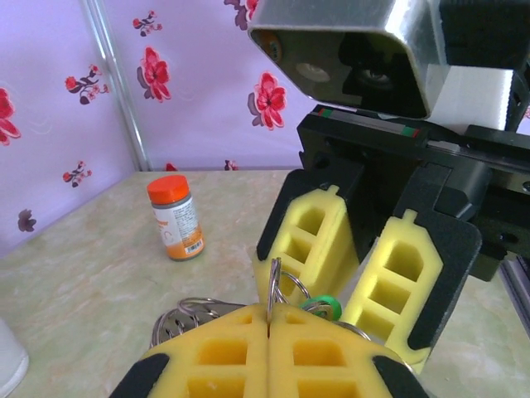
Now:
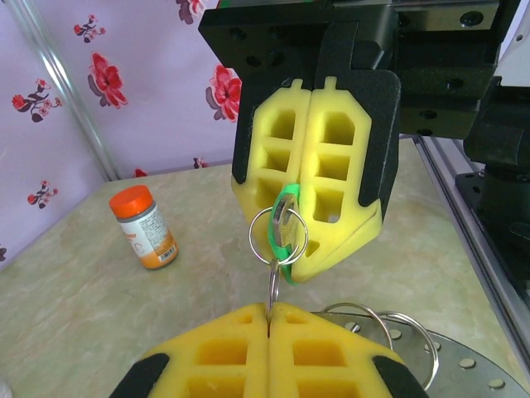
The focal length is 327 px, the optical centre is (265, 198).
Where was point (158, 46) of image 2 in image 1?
[210, 48]
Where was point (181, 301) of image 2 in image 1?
[204, 295]
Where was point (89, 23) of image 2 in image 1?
[148, 18]
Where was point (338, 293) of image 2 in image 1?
hidden
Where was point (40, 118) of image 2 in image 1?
[87, 102]
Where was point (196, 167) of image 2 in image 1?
[227, 169]
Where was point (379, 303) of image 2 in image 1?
hidden
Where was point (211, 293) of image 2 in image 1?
[235, 292]
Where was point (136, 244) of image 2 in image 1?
[166, 232]
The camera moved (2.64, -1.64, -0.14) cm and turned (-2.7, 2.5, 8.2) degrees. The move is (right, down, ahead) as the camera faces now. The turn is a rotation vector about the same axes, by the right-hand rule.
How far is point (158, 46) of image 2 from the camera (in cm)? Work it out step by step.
Match in image 1: (210, 48)
Lens distortion: small
With the camera's turn undone = (210, 48) rotated by (2.7, -2.5, -8.2) degrees = (171, 38)
Disparity in x = 171 - 158 = 13 px
Pixels from centre = 171 - 265 = -94 px
Depth = (focal length * move right - pixels from centre * move ahead) / disparity = (327 * 2.64 - (-94) * (-0.14)) / 13 = (863.28 - 13.16) / 13 = 850.12 / 13 = 65.4 cm
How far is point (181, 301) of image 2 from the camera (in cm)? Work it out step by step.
Match in image 1: (204, 295)
Lens distortion: small
With the camera's turn undone = (204, 295) rotated by (2.7, -2.5, -8.2) degrees = (203, 288)
Disparity in x = 203 - 181 = 22 px
Pixels from centre = 203 - 265 = -62 px
Depth = (focal length * move right - pixels from centre * move ahead) / disparity = (327 * 2.64 - (-62) * (-0.14)) / 22 = (863.28 - 8.68) / 22 = 854.6 / 22 = 38.8 cm
